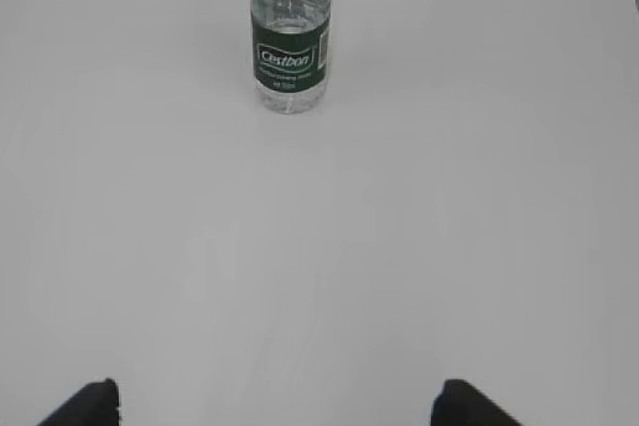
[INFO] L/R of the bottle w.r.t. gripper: Right
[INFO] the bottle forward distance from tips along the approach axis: 14.2 in
